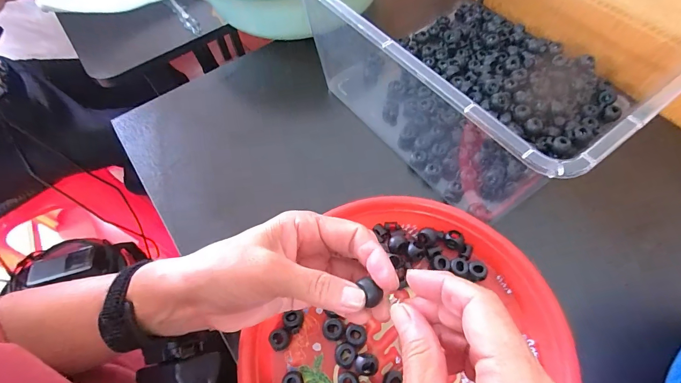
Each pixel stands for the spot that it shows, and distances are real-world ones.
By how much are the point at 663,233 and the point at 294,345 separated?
13.65 inches

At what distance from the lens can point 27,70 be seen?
0.729 meters

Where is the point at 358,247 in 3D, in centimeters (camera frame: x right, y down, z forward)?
(1.1, 3.5, 22.0)

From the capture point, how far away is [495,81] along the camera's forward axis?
396 mm

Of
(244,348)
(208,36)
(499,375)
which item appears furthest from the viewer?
(208,36)

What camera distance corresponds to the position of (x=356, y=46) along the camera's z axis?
44.8 cm

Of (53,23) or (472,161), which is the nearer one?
(472,161)

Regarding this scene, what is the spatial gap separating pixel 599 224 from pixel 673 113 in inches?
6.93

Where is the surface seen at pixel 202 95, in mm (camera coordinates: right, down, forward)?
(-174, -121, 443)

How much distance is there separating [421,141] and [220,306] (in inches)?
10.25

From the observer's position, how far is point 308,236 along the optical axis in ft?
0.749

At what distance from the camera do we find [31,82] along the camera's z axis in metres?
0.708

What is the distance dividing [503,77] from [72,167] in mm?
744

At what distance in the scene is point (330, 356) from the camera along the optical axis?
283 millimetres

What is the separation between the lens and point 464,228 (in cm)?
31.4

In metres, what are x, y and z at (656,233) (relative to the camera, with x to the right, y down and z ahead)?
(0.290, 0.039, 0.324)

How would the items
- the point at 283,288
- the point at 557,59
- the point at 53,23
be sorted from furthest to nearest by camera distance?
1. the point at 53,23
2. the point at 557,59
3. the point at 283,288

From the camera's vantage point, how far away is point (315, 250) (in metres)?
0.236

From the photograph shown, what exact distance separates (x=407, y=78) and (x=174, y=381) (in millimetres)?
364

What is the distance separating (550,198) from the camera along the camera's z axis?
1.116 ft

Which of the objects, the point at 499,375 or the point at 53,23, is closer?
the point at 499,375

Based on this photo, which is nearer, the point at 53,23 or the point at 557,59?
the point at 557,59

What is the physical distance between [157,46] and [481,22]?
1.435ft
